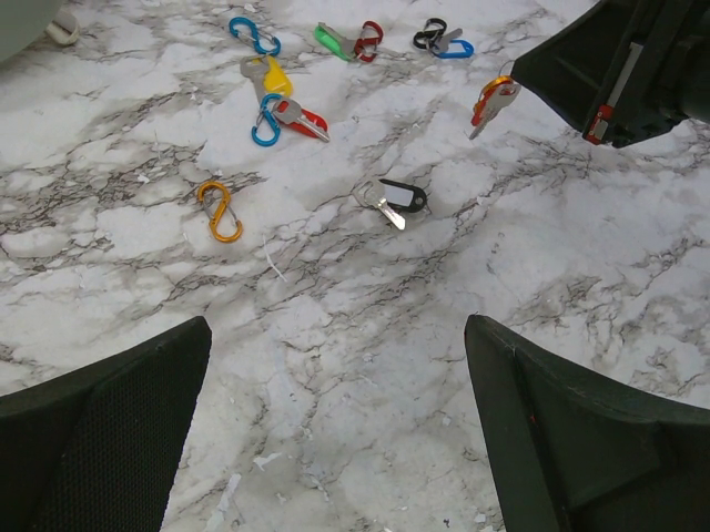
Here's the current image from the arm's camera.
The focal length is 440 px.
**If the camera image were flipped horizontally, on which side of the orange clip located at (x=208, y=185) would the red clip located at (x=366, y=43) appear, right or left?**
left

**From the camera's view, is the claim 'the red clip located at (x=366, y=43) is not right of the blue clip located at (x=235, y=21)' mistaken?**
yes

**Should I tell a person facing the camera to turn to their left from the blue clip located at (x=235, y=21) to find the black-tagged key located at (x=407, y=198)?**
yes

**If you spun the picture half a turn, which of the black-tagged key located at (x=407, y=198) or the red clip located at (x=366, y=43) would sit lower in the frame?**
the red clip

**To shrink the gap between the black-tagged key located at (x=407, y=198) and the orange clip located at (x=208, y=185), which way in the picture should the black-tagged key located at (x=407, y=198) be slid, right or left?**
left

